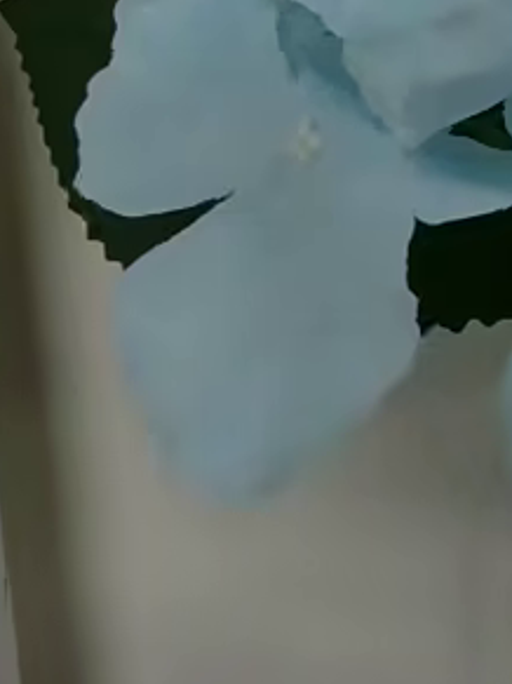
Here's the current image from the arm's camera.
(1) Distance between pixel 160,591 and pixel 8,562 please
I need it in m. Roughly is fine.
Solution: 0.03
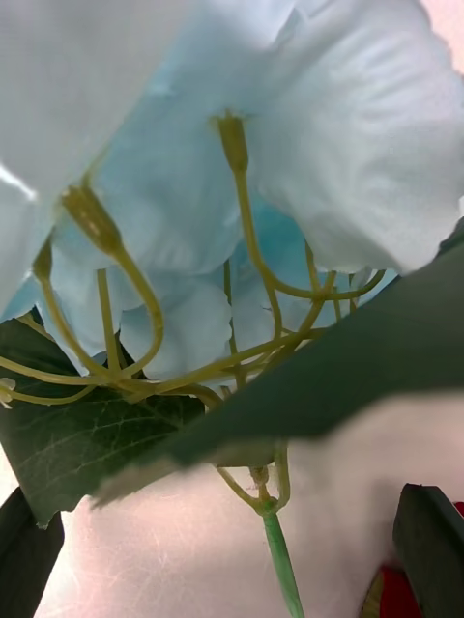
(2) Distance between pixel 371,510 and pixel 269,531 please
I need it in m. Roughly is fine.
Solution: 0.06
